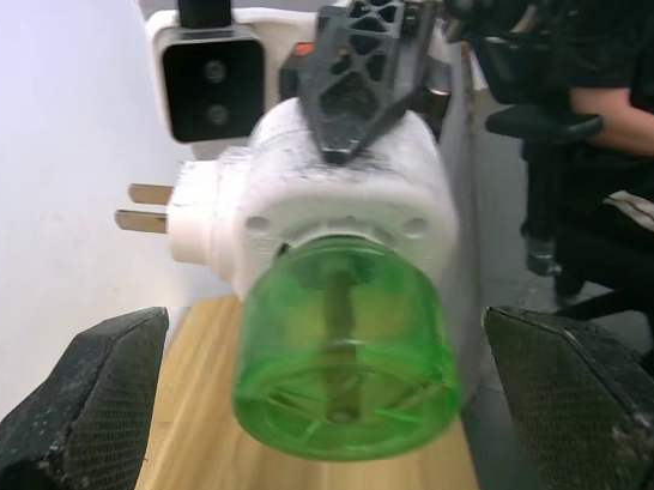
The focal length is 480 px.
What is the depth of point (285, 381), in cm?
8.8
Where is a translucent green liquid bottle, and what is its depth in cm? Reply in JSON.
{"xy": [345, 377], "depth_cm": 8.7}
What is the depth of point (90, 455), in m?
0.064
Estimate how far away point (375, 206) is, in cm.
9.7
